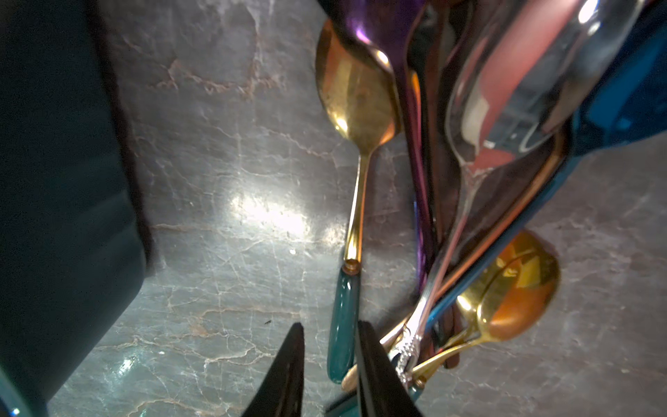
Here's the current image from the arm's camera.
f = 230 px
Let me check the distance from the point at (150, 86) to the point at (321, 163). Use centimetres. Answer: 7.3 cm
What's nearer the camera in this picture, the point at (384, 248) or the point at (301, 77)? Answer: the point at (301, 77)
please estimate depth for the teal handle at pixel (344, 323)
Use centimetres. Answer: 12.4 cm
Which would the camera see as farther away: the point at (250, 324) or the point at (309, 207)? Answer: the point at (250, 324)
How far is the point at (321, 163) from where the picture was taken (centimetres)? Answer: 10.2 cm
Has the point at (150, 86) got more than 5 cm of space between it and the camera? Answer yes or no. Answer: yes
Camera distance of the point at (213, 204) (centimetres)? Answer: 11.3 cm
